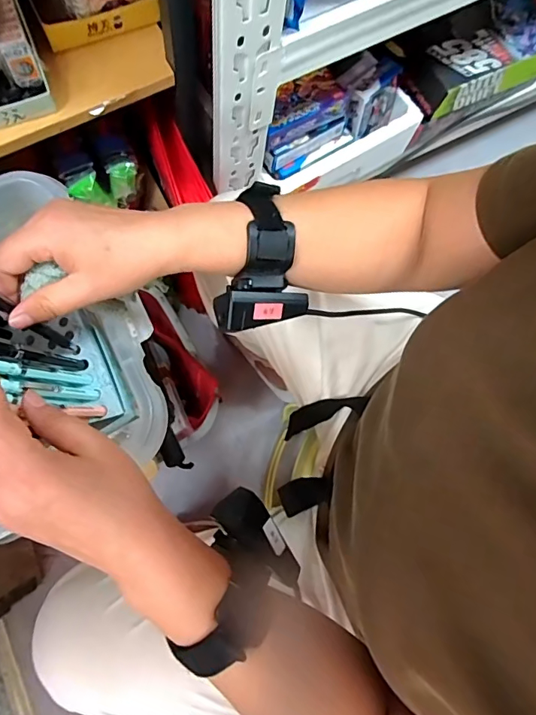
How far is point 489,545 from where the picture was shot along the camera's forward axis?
219mm

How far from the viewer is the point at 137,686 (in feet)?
1.454

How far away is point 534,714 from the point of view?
0.617ft

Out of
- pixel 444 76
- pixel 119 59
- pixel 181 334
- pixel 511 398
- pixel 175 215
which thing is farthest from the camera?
pixel 444 76

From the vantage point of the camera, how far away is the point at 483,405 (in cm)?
24.6

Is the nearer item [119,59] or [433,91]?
[119,59]

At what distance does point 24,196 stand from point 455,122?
32.77 inches

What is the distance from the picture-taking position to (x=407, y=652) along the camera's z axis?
0.232m

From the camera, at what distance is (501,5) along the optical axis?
81.4 centimetres

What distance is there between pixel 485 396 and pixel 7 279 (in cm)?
28.9

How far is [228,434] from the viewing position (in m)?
0.928

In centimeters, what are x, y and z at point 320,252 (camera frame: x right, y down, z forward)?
(3.7, -7.8, 34.6)

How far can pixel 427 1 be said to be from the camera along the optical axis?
55.4 centimetres

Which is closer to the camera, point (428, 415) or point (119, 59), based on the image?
point (428, 415)

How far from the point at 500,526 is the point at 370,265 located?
7.88 inches

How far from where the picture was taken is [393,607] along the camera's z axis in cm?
24.6

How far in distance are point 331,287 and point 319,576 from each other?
0.286 m

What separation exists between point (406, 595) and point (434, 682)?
1.38 inches

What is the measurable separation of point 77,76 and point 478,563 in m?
0.624

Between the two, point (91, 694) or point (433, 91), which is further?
point (433, 91)

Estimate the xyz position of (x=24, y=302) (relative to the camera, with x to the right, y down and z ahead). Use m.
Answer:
(-0.162, -0.037, 0.288)

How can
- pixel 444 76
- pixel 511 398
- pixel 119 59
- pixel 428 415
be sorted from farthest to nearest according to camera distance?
1. pixel 444 76
2. pixel 119 59
3. pixel 428 415
4. pixel 511 398

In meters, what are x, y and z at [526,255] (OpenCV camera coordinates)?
(0.138, -0.056, 0.266)
